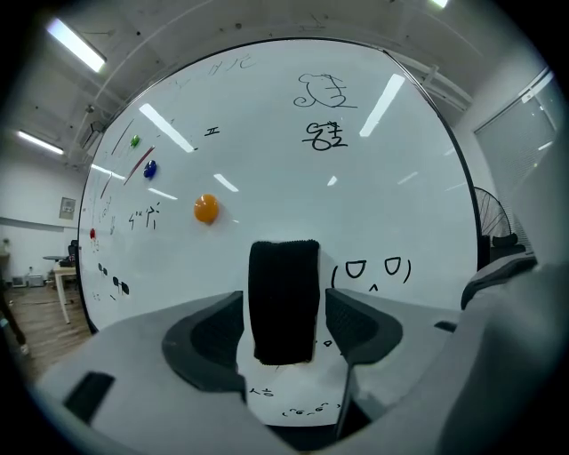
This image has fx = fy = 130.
the eraser at (282, 284) depth value:
0.08m.
pixel (234, 244) z-depth:
0.13m.
camera range to pixel (300, 190):
0.13m.
viewer distance to pixel (219, 159):
0.14m.
estimated depth of pixel (347, 232):
0.12m.
pixel (228, 190) camera distance:
0.14m.
